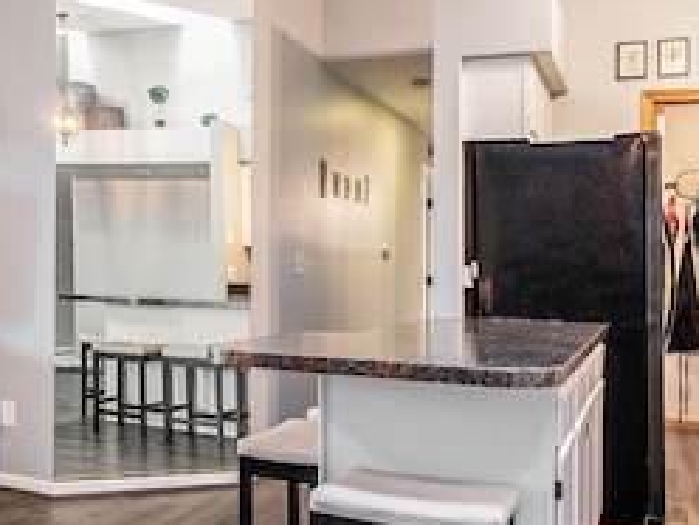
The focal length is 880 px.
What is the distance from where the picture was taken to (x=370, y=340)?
2.51 metres

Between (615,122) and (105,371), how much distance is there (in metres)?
3.09

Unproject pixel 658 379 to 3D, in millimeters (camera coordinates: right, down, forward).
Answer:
(1239, 480, 3717)

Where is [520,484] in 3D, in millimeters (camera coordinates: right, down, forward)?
(410, 545, 2200)

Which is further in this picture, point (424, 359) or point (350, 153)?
point (350, 153)

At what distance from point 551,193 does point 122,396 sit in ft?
7.58

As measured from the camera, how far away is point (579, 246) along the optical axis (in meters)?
3.83

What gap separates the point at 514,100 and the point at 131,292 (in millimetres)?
2171

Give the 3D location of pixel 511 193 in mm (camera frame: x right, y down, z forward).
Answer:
(685, -295, 3900)

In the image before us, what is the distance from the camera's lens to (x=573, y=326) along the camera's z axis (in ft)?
10.7

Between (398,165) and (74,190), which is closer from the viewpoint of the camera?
(74,190)

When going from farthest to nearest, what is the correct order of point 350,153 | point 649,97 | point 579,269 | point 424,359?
point 350,153 → point 649,97 → point 579,269 → point 424,359

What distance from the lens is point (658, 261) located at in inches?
147

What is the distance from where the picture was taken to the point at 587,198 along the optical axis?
3818 mm

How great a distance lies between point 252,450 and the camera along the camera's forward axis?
2.73 m

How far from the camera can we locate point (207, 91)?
4.51 meters

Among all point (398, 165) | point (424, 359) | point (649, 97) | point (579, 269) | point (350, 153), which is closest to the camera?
point (424, 359)

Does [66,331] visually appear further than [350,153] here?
No

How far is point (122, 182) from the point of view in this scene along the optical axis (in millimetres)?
4362

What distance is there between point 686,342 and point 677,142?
156 centimetres

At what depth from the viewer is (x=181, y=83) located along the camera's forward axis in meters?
4.46

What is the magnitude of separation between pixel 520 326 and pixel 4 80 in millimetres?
2838

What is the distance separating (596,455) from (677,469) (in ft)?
7.59
